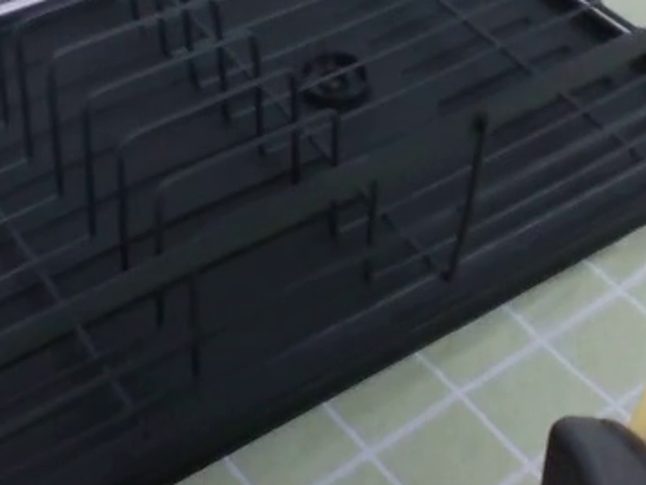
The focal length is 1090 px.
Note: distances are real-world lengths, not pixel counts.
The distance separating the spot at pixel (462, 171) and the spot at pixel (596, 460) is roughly 43.8 centimeters.
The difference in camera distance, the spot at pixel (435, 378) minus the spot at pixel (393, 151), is 9.6 centimeters.
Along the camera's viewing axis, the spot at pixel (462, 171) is 53.6 centimeters out.
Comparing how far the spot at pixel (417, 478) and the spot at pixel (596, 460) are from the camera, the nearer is the spot at pixel (596, 460).
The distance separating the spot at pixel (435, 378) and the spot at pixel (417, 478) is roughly 5.0 centimeters.
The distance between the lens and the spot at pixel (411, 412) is 45.6 centimeters.
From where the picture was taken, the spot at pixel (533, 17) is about 62.9 centimeters away.
